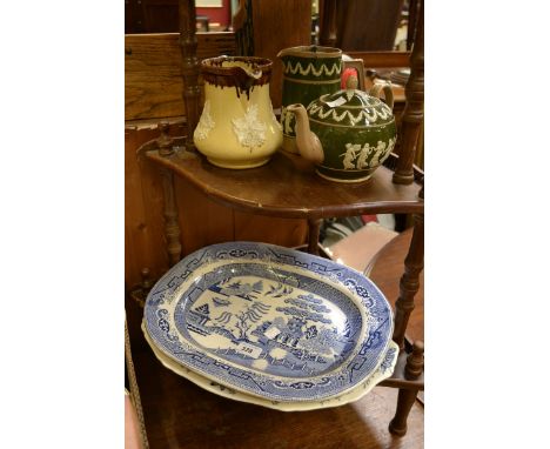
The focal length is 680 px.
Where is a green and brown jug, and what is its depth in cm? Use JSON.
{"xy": [306, 81], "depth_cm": 112.9}
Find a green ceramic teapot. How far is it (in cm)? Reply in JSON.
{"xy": [347, 132], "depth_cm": 100.1}
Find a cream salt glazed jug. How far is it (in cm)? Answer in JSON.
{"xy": [237, 113], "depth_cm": 106.9}
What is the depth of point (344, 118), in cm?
100.8
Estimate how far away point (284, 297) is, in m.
1.342
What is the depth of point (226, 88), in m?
1.057
